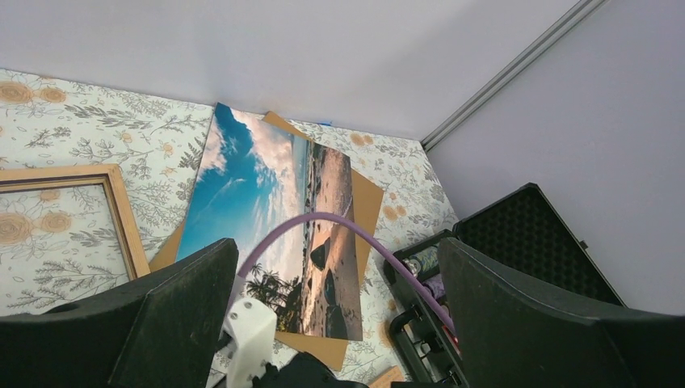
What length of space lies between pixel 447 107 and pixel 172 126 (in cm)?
67.8

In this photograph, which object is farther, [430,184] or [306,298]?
[430,184]

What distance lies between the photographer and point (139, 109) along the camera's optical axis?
55.0 cm

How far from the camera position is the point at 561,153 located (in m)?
0.787

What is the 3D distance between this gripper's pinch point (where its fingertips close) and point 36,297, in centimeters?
39.7

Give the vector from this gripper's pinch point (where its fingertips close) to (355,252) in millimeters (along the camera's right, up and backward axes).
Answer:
(22, -83, -497)

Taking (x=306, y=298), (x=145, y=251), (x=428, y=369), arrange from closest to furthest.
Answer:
(x=145, y=251) < (x=306, y=298) < (x=428, y=369)

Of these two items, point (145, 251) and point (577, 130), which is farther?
point (577, 130)

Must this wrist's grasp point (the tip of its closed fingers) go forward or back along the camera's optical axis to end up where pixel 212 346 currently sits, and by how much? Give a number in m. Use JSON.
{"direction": "back", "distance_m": 0.030}

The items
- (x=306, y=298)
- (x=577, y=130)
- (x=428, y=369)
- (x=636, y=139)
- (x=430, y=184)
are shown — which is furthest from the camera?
(x=430, y=184)

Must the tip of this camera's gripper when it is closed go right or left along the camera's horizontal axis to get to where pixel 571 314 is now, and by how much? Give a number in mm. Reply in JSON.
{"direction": "right", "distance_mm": 45}

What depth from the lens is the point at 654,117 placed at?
2.172ft

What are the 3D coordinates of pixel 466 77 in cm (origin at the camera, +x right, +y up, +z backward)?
(29.6, 29.2, -83.7)

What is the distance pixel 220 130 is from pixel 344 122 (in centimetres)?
31.8

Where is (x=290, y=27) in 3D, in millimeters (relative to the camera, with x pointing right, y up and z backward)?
(-86, 274, -555)

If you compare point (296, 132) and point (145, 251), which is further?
point (296, 132)

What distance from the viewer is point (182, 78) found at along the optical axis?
0.575 m

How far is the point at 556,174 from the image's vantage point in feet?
2.608

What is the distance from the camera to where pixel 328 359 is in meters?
0.505

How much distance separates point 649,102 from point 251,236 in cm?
78.8

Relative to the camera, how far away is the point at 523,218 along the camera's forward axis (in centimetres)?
75.0

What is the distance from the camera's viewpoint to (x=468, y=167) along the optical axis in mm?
964

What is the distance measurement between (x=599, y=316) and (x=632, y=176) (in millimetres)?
827

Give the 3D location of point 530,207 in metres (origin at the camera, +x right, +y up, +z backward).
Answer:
(0.405, -0.020, -0.751)

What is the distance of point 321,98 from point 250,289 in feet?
1.390

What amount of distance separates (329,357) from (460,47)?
2.143 feet

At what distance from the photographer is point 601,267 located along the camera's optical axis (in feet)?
2.400
